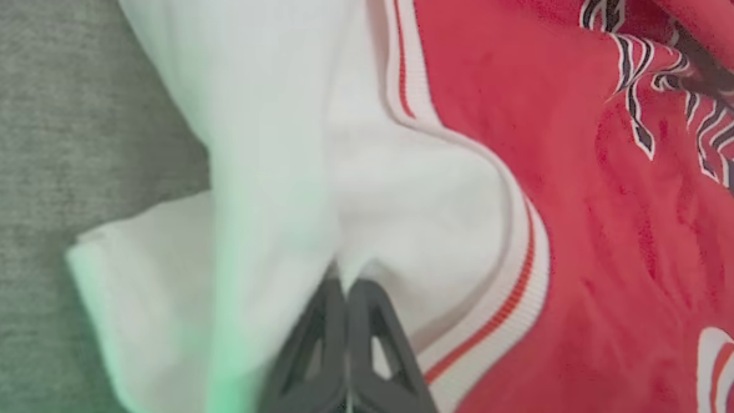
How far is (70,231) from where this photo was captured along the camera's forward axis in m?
0.11

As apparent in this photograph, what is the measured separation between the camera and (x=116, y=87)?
0.12 meters

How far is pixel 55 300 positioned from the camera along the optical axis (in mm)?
102

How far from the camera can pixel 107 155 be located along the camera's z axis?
11.3 centimetres

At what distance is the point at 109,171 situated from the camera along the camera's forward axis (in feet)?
0.37

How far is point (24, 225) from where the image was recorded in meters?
0.10
